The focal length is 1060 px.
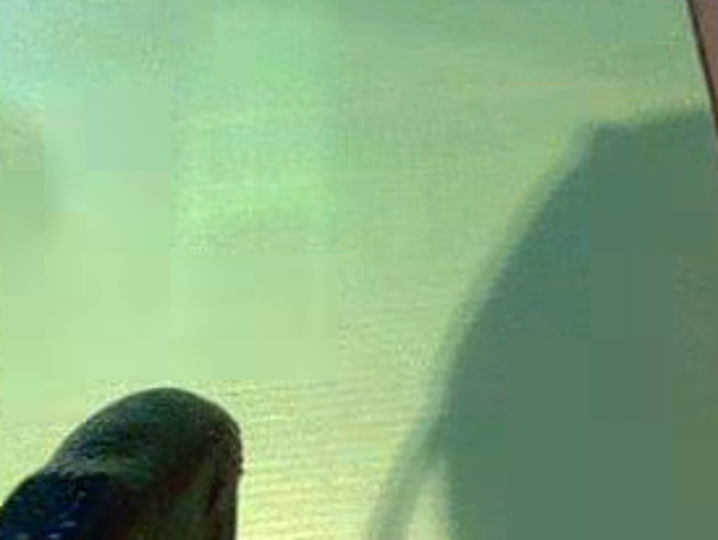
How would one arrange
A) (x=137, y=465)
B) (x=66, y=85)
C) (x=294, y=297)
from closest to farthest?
1. (x=137, y=465)
2. (x=294, y=297)
3. (x=66, y=85)

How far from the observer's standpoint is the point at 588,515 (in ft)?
0.684

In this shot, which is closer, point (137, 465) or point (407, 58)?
point (137, 465)

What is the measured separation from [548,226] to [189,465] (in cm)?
17.4

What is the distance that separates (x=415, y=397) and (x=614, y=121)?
8.8 centimetres

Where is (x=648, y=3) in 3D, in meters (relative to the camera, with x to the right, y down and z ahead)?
(0.077, -0.071, 0.279)

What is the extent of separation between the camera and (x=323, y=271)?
254mm

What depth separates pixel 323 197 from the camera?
266 mm

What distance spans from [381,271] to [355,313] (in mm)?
12

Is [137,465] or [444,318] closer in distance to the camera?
[137,465]

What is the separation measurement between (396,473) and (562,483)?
0.115 feet

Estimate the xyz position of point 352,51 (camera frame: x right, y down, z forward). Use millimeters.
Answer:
(-1, -58, 290)

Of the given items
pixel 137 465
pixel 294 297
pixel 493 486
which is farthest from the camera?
pixel 294 297

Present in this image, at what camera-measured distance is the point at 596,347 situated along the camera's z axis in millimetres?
229

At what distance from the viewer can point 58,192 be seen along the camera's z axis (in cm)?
28.1

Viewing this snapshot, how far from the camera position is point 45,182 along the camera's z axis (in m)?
0.284

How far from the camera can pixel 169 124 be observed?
0.287 meters

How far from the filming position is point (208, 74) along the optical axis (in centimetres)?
29.5

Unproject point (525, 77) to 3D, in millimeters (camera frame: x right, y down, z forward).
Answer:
(44, -50, 274)

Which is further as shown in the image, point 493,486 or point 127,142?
point 127,142

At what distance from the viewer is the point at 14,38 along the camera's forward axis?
0.314 meters

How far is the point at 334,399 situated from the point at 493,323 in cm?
4.0

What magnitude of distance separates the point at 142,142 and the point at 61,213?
2.8 centimetres
